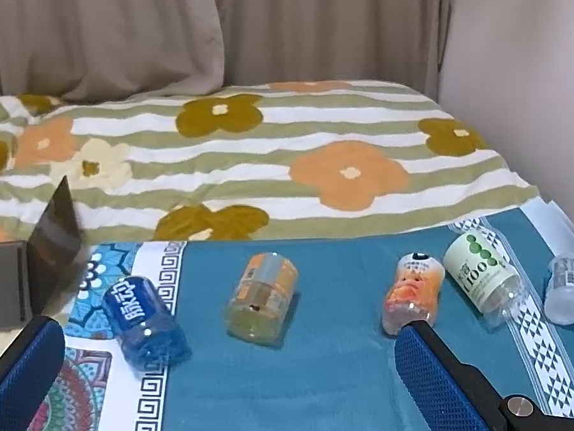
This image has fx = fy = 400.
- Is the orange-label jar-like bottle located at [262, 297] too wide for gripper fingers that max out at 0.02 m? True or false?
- true
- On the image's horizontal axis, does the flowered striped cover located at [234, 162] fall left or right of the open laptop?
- right
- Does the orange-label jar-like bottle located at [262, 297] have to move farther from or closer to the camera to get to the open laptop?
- farther
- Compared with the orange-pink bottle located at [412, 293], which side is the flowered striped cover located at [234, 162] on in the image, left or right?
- left
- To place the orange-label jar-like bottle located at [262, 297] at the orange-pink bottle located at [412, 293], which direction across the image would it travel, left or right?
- right
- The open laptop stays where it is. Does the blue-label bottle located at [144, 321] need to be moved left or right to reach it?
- left
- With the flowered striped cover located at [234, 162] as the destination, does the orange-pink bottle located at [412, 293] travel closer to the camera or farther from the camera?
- farther
